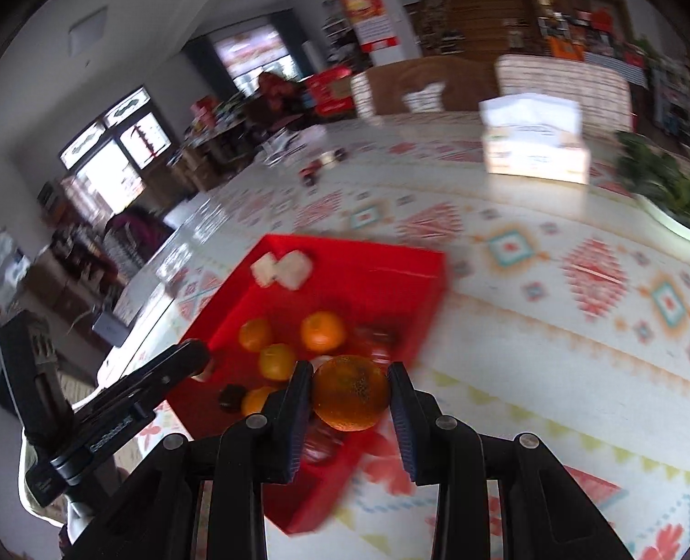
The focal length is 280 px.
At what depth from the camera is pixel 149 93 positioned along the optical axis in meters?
3.255

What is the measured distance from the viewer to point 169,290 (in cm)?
44.7

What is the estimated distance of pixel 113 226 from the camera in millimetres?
881

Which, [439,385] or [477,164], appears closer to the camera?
[439,385]

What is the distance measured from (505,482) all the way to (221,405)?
22.0cm

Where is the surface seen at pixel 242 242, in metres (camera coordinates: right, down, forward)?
(-0.168, -0.064, 0.440)

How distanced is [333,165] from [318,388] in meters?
0.490

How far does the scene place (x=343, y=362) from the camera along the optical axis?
11.0 cm

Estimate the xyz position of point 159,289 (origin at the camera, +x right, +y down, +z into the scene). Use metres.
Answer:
(-0.322, 0.012, 0.411)

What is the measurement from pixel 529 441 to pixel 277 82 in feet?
12.352

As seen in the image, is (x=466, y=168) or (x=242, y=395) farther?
(x=466, y=168)

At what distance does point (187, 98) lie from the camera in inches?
150.13

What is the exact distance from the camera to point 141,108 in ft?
10.662

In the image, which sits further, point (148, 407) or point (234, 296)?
point (234, 296)

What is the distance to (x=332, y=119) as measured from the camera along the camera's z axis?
2464 millimetres

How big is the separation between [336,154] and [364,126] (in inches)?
8.19

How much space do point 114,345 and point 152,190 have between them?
4.841m

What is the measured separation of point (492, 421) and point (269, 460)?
5.85 inches

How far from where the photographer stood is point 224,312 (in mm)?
313

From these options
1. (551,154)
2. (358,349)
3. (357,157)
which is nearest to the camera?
(358,349)

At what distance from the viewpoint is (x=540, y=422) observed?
5.16 inches

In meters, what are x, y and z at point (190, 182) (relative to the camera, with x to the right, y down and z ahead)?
(-2.452, -1.591, 3.807)

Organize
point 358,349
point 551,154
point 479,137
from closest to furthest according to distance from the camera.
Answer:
point 358,349 < point 551,154 < point 479,137
